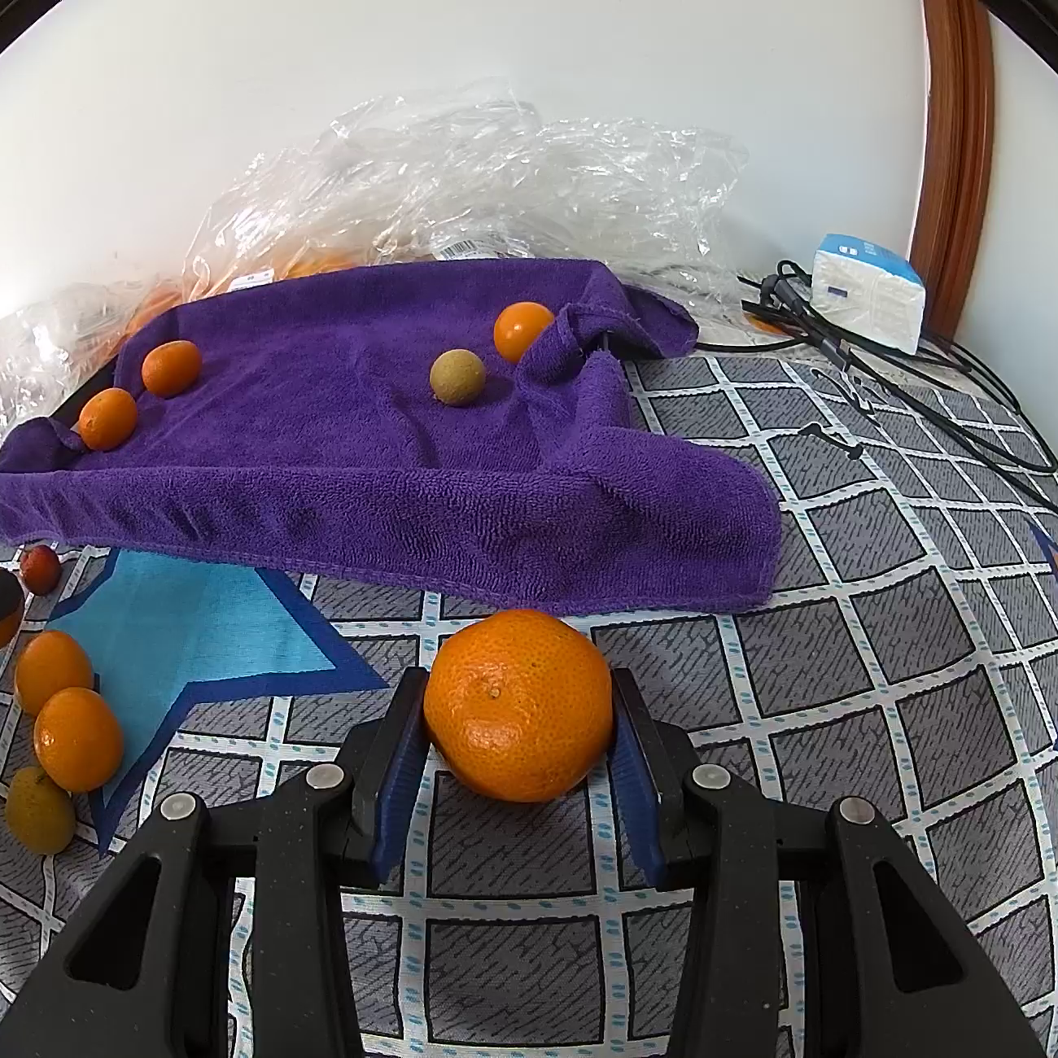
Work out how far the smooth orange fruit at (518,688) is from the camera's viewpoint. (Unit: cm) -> Relative to the camera, the smooth orange fruit at (518,688) sits at a depth of 9.4 cm.
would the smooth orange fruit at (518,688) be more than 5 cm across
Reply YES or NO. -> NO
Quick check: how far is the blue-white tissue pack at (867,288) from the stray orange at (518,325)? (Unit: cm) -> Going straight from the blue-white tissue pack at (867,288) to the stray orange at (518,325) covers 25.9 cm.
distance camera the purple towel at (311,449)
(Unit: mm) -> The depth of the purple towel at (311,449) is 194 mm.
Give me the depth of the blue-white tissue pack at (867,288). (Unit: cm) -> Looking through the camera, the blue-white tissue pack at (867,288) is about 25.0 cm away.
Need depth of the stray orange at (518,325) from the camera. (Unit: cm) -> The stray orange at (518,325) lies at roughly 21.1 cm from the camera.
